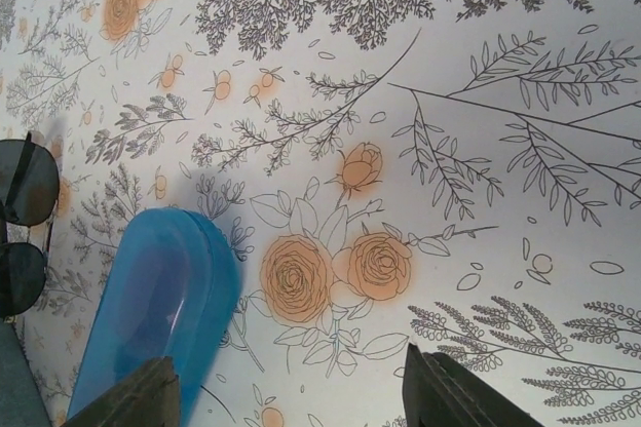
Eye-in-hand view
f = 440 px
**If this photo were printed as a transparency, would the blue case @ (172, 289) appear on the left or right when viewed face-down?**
right

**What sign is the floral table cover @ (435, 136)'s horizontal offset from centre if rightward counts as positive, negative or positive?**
positive

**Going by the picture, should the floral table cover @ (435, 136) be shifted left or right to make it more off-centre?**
right

